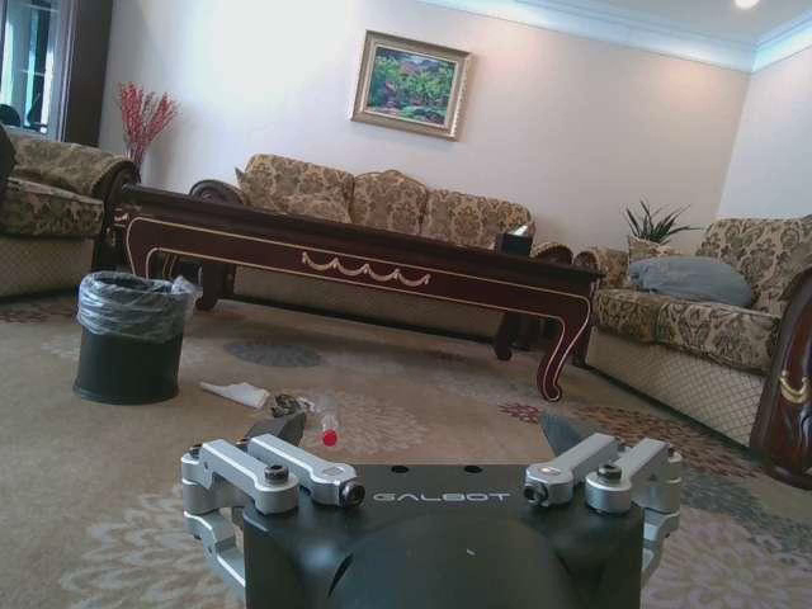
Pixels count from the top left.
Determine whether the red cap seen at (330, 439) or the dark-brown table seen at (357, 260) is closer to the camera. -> red cap
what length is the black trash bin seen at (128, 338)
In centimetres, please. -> 31
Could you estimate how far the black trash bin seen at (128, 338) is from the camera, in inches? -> 43
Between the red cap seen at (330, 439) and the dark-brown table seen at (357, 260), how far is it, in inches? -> 33
